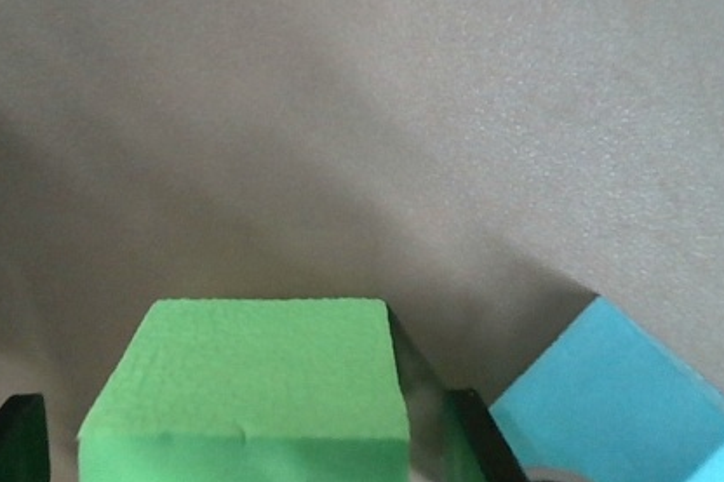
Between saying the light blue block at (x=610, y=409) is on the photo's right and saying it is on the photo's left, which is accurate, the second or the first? The first.
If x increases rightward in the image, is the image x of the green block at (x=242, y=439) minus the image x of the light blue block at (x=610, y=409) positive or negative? Negative.
